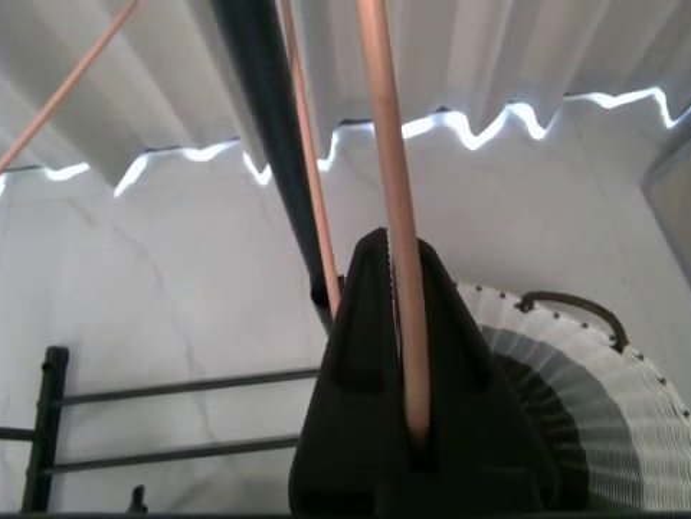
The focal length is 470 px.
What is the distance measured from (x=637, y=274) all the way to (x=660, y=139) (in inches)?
17.37

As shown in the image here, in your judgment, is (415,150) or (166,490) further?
(415,150)

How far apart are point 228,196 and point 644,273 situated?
1106mm

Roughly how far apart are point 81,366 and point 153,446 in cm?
27.8

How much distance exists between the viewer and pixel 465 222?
1224 millimetres

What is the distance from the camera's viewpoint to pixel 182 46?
1.000 m

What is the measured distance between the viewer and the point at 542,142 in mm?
1312

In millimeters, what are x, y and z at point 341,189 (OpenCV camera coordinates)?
(-11, -191, 1277)

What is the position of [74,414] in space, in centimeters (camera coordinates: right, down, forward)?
(-63.3, 36.1, 107.5)

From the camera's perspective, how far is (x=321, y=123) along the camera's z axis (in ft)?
3.853

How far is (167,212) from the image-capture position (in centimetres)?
127.3

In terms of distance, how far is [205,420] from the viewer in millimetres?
1055

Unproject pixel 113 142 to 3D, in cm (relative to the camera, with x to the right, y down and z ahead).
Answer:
(-61.2, -30.8, 121.7)

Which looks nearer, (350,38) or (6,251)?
(350,38)

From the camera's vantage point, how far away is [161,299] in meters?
1.182

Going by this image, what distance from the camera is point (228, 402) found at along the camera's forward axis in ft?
3.498

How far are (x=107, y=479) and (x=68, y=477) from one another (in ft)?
0.294

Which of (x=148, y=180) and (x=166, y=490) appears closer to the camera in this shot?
(x=166, y=490)

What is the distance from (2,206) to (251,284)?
2.531 ft

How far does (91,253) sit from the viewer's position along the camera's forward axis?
1.240 meters

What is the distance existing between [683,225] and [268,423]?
1.120 meters
